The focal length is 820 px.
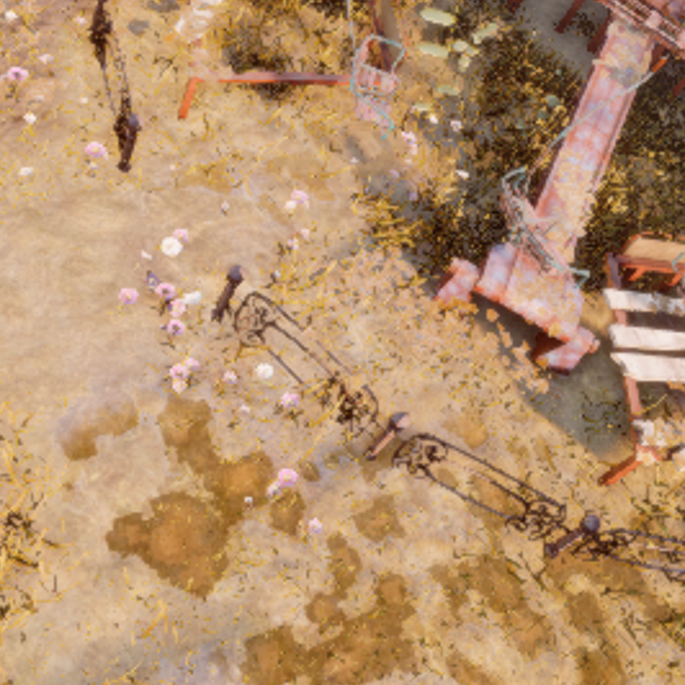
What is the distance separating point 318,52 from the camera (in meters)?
11.0

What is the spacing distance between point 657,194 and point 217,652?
9490mm

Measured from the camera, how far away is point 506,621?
25.3ft

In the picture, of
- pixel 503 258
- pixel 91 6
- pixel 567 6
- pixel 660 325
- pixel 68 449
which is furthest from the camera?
pixel 567 6

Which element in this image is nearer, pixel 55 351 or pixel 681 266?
pixel 55 351

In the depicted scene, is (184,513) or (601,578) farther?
(601,578)

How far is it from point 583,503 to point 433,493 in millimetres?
1660

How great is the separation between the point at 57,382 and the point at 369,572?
3.11 metres

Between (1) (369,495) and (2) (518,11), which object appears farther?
(2) (518,11)

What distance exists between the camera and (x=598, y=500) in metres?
8.80

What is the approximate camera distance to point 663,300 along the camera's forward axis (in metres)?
9.68

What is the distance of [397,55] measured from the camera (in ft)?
33.0

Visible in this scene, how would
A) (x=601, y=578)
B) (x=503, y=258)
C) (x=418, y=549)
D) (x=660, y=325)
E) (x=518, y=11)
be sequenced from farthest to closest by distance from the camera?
(x=518, y=11)
(x=660, y=325)
(x=503, y=258)
(x=601, y=578)
(x=418, y=549)

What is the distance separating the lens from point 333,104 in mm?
10565

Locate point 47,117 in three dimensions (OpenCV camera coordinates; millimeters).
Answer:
(-3059, -2403, 8596)

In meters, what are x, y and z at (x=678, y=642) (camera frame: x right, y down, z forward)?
(3.23, 2.78, 8.21)

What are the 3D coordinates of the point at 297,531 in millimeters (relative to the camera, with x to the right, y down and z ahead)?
(-348, 1531, 7437)

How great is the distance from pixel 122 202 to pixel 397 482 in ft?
12.9

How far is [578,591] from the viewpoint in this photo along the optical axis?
26.8 ft

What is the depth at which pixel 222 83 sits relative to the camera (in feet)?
32.7

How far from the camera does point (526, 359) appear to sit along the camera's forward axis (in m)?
9.37

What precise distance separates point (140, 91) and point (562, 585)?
6830mm

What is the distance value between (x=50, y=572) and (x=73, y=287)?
2579mm
